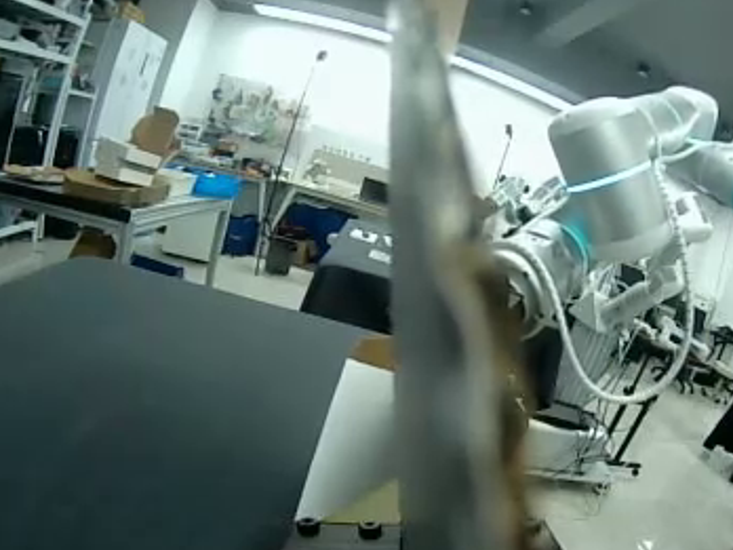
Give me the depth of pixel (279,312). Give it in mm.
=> 690
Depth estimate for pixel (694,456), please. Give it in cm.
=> 221.9
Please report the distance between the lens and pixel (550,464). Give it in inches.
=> 61.7
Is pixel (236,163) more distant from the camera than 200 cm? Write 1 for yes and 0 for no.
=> 1
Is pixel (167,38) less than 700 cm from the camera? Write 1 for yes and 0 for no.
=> 1
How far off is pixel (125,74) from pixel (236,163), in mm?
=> 1586
